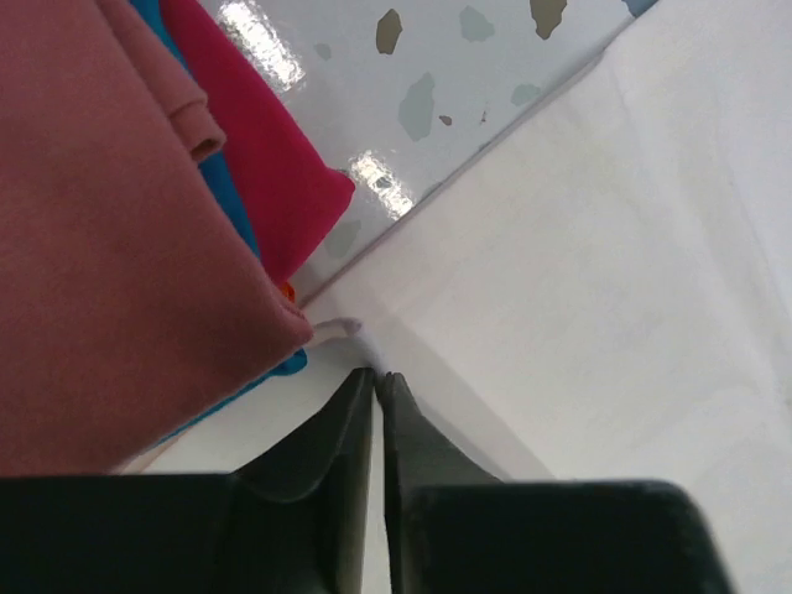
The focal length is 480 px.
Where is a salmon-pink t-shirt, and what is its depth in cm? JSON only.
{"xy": [111, 248], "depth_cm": 8.0}
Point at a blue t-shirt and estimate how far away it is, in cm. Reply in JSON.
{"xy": [241, 210], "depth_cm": 13.2}
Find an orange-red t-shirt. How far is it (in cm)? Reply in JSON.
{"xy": [266, 161], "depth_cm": 13.6}
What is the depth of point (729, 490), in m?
0.272
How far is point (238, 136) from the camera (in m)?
0.132
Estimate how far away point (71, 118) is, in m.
0.074
